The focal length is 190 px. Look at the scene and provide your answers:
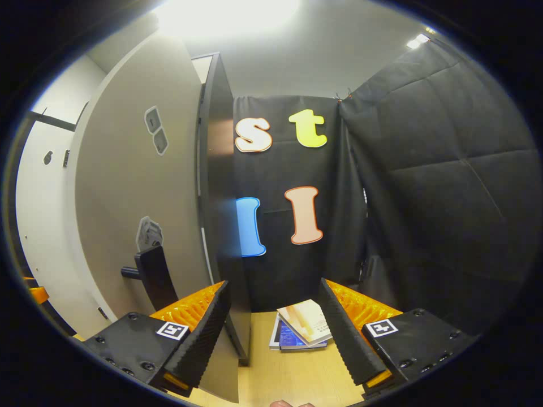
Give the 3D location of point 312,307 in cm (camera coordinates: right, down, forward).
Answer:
(16.6, 47.9, 60.5)

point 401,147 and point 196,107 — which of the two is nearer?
point 196,107

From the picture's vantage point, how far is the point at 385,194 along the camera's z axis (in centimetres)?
66.3

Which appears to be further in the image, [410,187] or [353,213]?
[353,213]

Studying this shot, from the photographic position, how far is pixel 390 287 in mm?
626

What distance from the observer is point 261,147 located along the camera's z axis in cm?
84.2

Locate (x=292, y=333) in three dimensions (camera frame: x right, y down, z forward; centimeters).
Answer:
(7.4, 53.5, 49.2)

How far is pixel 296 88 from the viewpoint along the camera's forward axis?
944 mm

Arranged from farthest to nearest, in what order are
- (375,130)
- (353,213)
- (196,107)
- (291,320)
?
(353,213) > (375,130) > (291,320) > (196,107)

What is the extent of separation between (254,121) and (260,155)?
233 mm

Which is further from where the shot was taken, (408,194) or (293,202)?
(293,202)

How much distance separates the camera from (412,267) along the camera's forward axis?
0.50 m

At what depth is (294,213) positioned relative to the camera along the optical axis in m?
0.85

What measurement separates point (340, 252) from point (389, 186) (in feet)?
1.48

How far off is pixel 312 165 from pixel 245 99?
590 millimetres

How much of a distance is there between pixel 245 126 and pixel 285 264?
0.81 m

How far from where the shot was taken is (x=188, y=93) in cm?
24.2

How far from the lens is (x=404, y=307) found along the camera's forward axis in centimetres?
48.7

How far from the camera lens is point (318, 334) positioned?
422 millimetres

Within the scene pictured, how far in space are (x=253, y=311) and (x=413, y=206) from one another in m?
0.90

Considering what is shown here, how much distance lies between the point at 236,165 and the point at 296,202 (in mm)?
345

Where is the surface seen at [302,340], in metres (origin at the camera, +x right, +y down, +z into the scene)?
(0.101, 0.511, 0.425)

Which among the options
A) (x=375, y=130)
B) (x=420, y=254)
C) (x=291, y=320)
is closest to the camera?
(x=420, y=254)
